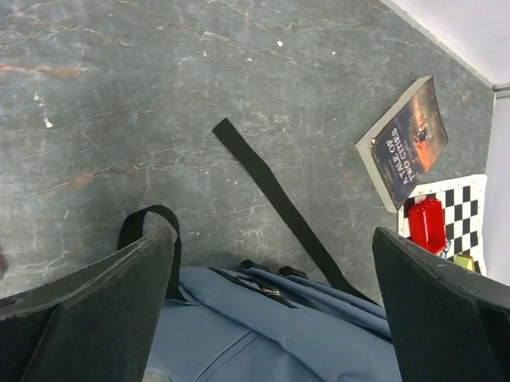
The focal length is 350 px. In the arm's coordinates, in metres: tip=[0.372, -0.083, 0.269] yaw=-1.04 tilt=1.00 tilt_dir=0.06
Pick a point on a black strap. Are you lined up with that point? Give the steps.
Black strap: pixel (277, 199)
Spot straight below the gripper: (131, 204)
Gap right in the picture ≈ 0.186 m
Gap up in the picture ≈ 0.000 m
Picture right, in the arm's axes = (cos(yaw), sin(yaw)) = (cos(-1.04), sin(-1.04)) = (0.506, -0.862)
Picture up, in the arm's axes = (-sin(yaw), cos(yaw)) = (0.862, 0.506)
Move = gap right × picture right + gap up × picture up = 0.186 × (0.506, -0.862) + 0.000 × (0.862, 0.506) = (0.094, -0.160) m
Target = tip + move = (0.372, -0.083) + (0.094, -0.160) = (0.466, -0.243) m
Distance to move = √(0.094² + (-0.160)²) = 0.186 m
Lined up (within 0.02 m)? 0.186 ≥ 0.02, so no
